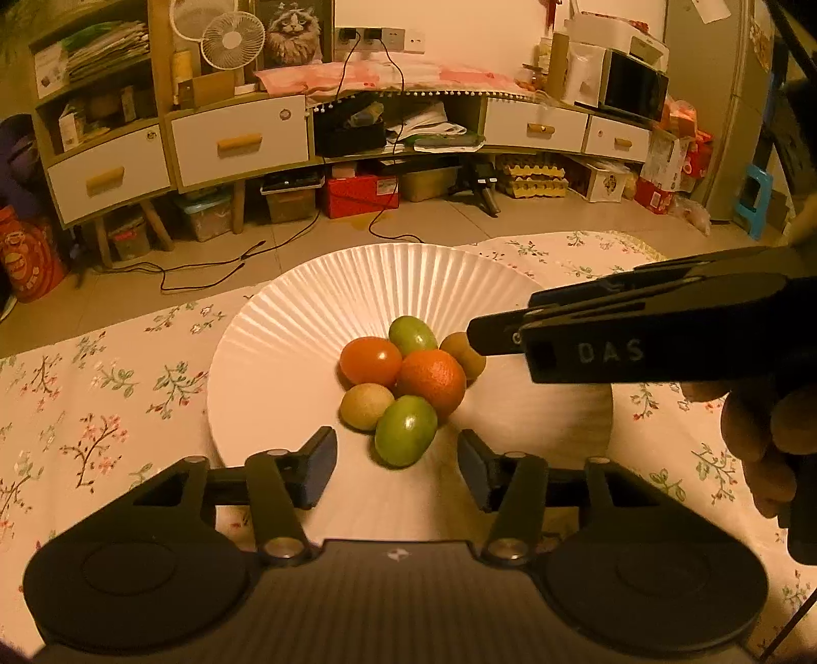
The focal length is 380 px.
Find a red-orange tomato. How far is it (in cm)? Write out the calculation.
Position in the image: (367, 358)
Endpoints: (340, 358), (400, 364)
Apparent size = √((400 - 340)² + (364 - 358)²) = 60 px
True size ≈ 3.4 cm
Distance from the camera = focal length × true size / apparent size = 380 × 3.4 / 60 = 21.5 cm
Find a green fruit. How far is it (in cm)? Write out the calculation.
Position in the image: (407, 427)
Endpoints: (384, 461), (425, 400)
Apparent size = √((425 - 384)² + (461 - 400)²) = 73 px
True size ≈ 3.5 cm
Distance from the camera = focal length × true size / apparent size = 380 × 3.5 / 73 = 18.2 cm
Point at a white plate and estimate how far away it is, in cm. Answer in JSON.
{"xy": [273, 388], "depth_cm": 19.3}
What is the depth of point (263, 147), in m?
0.868
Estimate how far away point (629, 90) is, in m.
1.019
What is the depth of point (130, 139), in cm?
68.3
